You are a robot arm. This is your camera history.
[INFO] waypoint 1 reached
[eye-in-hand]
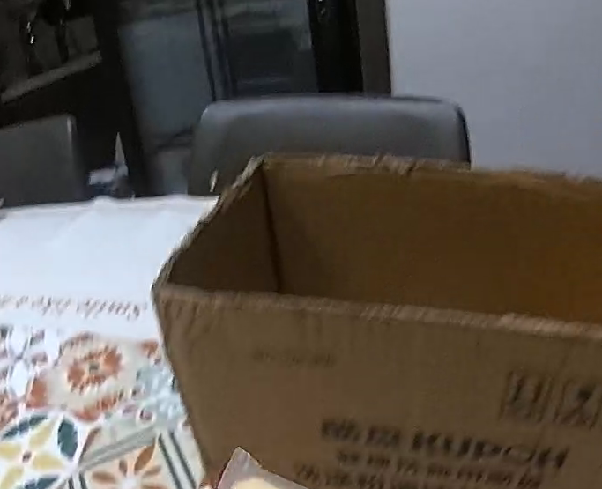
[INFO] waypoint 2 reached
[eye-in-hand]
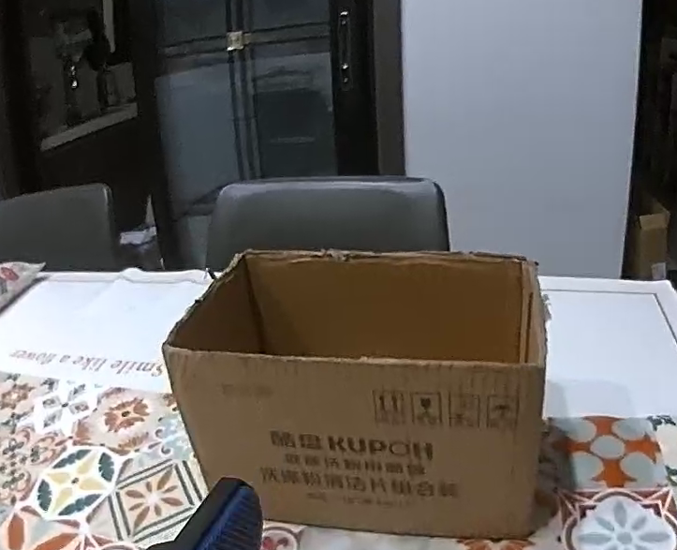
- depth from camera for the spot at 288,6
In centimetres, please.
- It's 150 cm away.
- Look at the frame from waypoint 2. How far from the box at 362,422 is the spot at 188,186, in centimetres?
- That's roughly 163 cm.
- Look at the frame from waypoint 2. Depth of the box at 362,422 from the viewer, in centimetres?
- The box at 362,422 sits about 33 cm away.
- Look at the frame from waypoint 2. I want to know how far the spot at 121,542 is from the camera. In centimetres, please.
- About 39 cm.
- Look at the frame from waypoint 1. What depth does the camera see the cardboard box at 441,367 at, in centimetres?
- Close to 18 cm.
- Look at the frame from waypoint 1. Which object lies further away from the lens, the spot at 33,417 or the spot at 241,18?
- The spot at 241,18 is the more distant one.
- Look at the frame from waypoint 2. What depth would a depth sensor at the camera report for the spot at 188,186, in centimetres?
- Close to 183 cm.
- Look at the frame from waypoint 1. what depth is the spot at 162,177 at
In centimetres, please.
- Close to 177 cm.
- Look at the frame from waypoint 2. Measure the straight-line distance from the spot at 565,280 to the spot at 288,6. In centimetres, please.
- My estimate is 119 cm.
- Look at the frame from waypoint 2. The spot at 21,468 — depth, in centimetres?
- 48 cm from the camera.
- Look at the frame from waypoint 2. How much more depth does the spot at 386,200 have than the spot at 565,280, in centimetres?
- Depth difference is 11 cm.
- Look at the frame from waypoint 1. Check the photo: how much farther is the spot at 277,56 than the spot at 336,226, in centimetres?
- Close to 113 cm.
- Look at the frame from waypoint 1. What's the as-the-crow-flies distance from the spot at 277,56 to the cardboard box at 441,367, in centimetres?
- Straight line: 141 cm.
